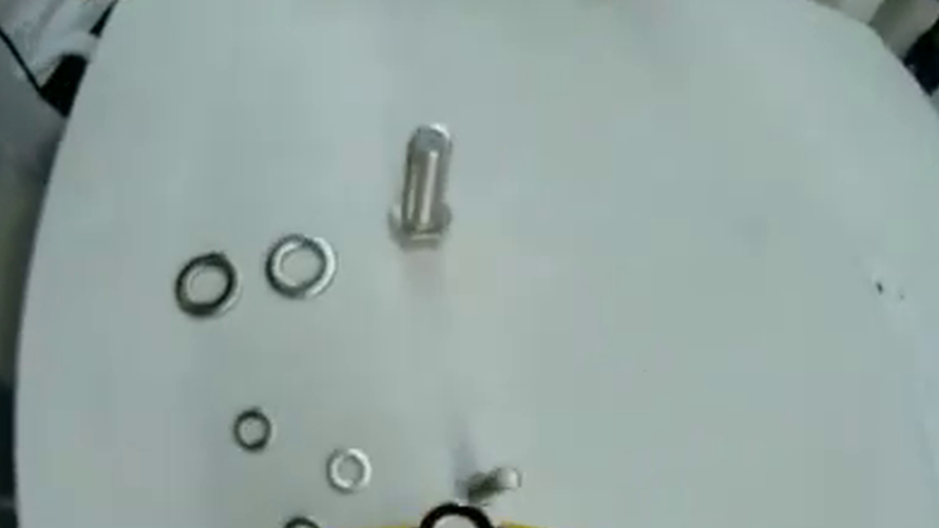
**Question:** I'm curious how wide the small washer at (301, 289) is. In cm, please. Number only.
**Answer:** 4

